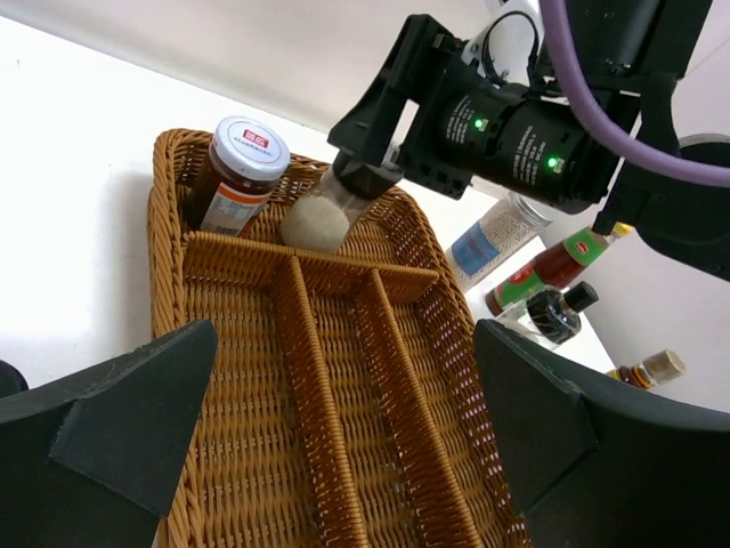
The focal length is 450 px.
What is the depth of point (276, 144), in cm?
36.5
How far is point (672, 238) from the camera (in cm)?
21.0
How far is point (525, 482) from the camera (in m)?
0.10
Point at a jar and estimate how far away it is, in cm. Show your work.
Pixel: (244, 166)
Opposite edges: (202, 165), (270, 193)
Size in pixels = √((270 - 202)² + (193 - 165)²) = 74 px
Real size ≈ 5.8 cm
Depth = focal length × real size / size in pixels = 450 × 5.8 / 74 = 35.3 cm
